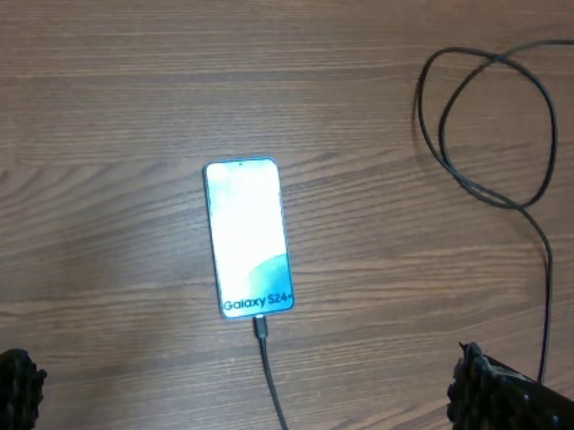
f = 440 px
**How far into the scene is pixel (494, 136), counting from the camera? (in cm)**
55.8

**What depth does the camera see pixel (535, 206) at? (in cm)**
56.4

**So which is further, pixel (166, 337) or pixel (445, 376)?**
pixel (445, 376)

